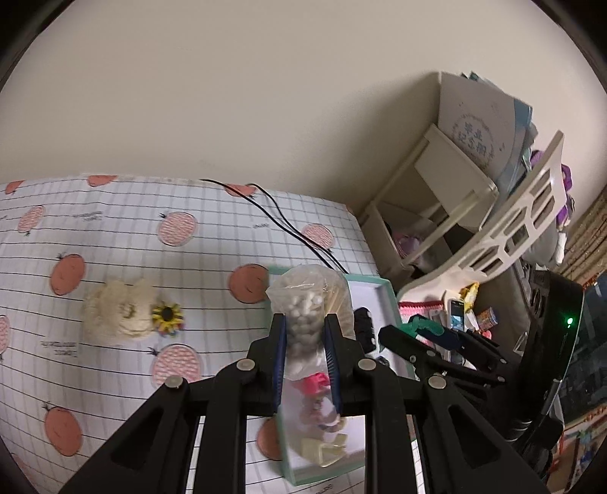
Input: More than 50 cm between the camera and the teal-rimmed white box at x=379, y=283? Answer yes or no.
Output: No
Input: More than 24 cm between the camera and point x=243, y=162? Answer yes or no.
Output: Yes
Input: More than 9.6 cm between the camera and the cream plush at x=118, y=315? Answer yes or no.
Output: Yes
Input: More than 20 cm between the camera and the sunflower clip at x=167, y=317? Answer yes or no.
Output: Yes
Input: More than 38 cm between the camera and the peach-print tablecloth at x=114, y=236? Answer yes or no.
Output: No
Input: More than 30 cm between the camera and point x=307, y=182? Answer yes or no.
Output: Yes
